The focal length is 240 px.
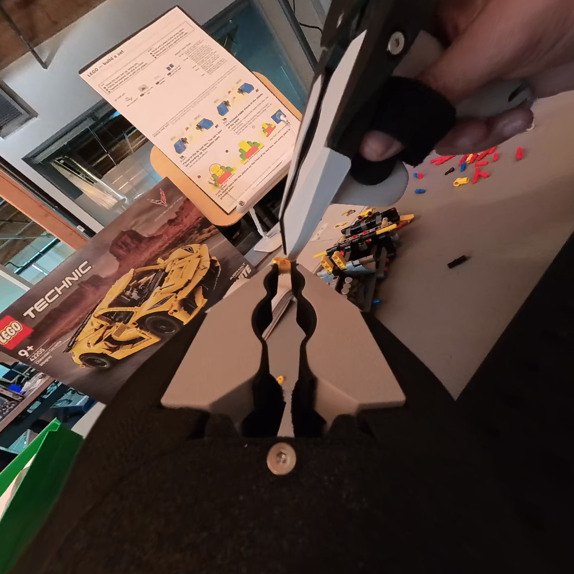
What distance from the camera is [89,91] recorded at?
2.899 metres

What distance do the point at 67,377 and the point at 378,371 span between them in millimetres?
540

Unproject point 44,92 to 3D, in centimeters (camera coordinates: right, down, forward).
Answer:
(-270.2, -217.4, 276.4)

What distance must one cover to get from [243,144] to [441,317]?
546 millimetres

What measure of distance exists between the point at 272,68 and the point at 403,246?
5.036m

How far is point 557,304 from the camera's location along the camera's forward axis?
5.77 inches

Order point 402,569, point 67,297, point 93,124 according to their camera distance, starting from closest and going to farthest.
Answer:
point 402,569
point 67,297
point 93,124

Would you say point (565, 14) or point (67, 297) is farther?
point (67, 297)

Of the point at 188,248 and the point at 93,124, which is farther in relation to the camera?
the point at 93,124

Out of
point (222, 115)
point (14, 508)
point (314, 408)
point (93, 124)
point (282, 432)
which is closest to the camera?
point (314, 408)

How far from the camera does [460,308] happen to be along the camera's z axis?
0.204 m

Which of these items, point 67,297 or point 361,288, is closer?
point 361,288

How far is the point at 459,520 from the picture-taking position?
0.136 feet

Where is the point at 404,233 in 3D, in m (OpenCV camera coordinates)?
(0.157, -0.071, 0.324)

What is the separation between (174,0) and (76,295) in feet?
14.767

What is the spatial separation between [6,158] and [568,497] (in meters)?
4.472

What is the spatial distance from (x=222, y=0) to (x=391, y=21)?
16.197ft

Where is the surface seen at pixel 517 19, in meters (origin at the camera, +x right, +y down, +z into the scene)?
(0.083, -0.095, 0.088)

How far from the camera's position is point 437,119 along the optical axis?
0.105m

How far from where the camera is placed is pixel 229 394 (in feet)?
0.215

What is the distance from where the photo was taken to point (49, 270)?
3.839 meters

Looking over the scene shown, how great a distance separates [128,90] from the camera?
541mm

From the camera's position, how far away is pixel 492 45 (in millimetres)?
93
